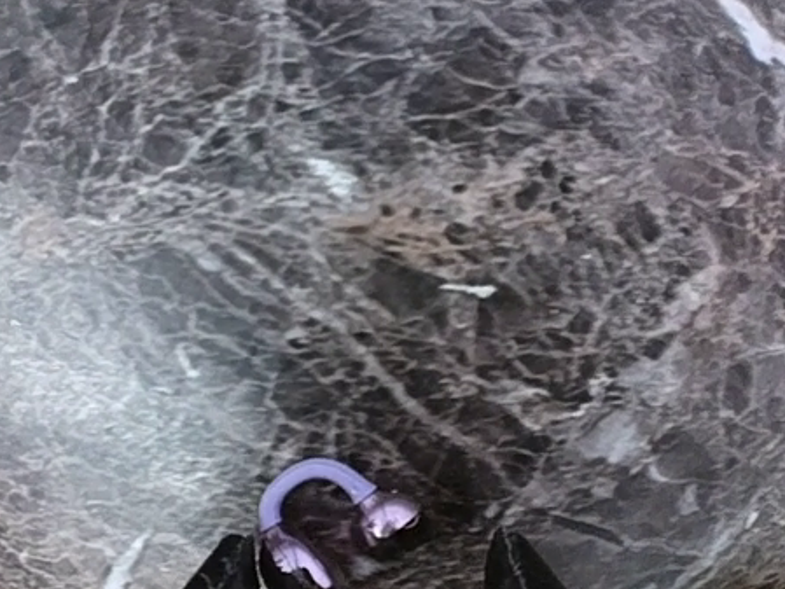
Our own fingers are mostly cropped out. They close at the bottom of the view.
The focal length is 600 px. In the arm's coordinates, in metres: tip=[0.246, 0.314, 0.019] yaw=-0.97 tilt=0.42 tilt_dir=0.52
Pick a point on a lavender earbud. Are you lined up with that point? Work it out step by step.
Lavender earbud: pixel (306, 582)
Where the gripper would land: (371, 544)
Gap right in the picture ~ -0.011 m
Gap up in the picture ~ -0.001 m
Picture right, in the arm's axes = (cos(yaw), sin(yaw)) = (cos(-0.97), sin(-0.97)) = (0.565, -0.825)
Picture up, in the arm's axes = (-sin(yaw), cos(yaw)) = (0.825, 0.565)
Move = gap right * picture right + gap up * picture up = -0.011 * (0.565, -0.825) + (-0.001) * (0.825, 0.565) = (-0.007, 0.009) m
Target = tip + move = (0.246, 0.314) + (-0.007, 0.009) = (0.239, 0.323) m
Length of the move = sqrt((-0.007)**2 + 0.009**2) = 0.011 m
Lined up (within 0.02 m)? 0.011 < 0.02, so yes
